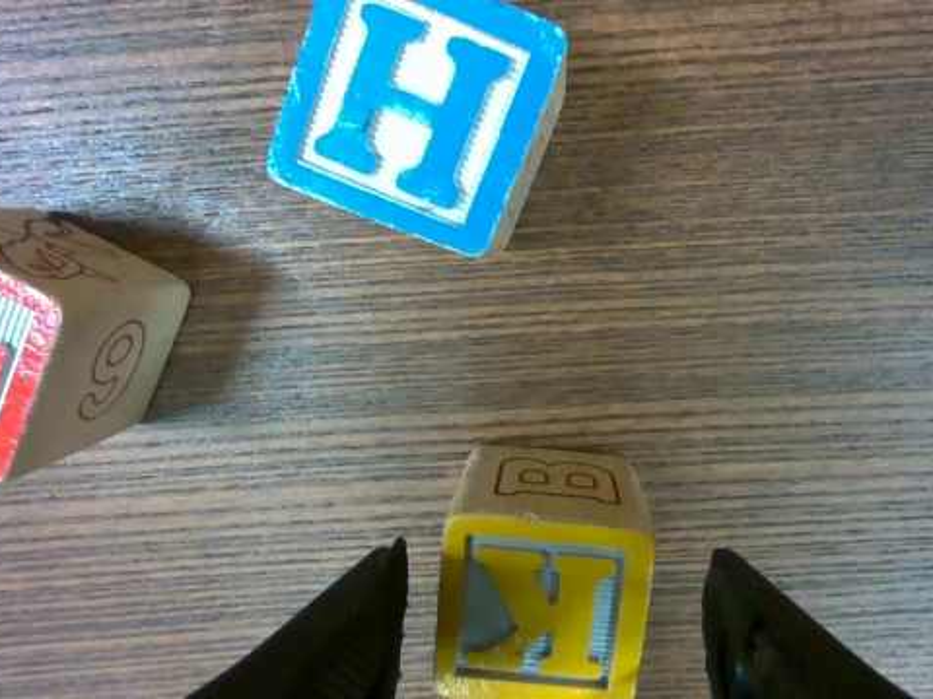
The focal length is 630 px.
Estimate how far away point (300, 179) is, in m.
0.08
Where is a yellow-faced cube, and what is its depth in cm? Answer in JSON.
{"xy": [547, 550], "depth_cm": 8.8}
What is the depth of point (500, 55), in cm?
8.0
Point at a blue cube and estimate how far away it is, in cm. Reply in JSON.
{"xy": [426, 94], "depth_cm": 8.1}
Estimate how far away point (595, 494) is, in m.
0.10
